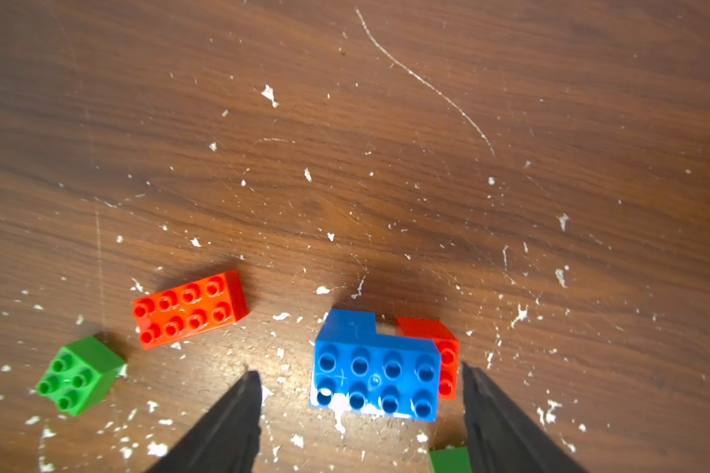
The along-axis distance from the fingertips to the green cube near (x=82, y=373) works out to 0.054 metres.
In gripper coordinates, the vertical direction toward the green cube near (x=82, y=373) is down.
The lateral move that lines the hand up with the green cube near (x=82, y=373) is 0.176 metres left.
